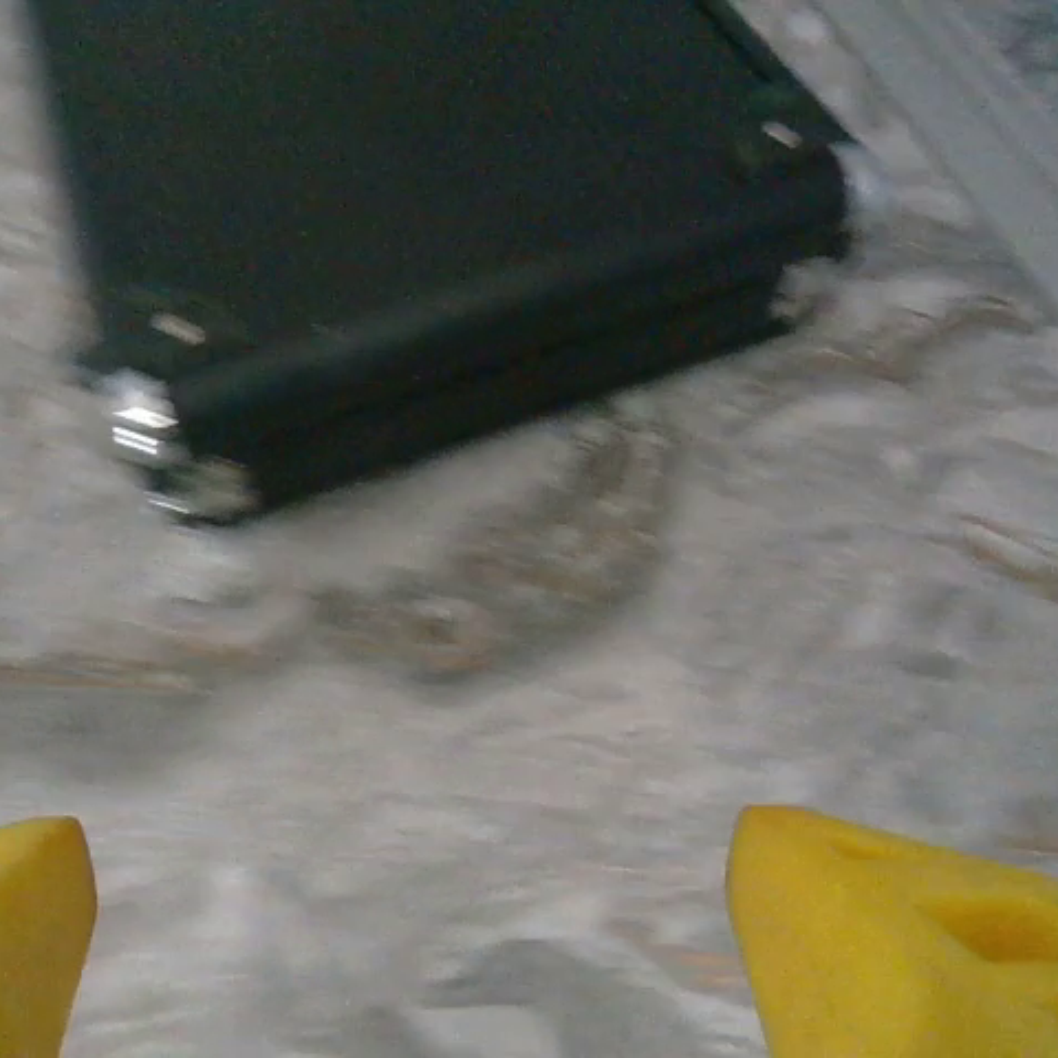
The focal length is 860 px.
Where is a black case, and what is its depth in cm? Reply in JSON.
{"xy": [386, 232], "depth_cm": 21.4}
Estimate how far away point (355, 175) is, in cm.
22.4
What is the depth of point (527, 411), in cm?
24.3
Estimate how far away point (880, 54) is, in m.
0.324
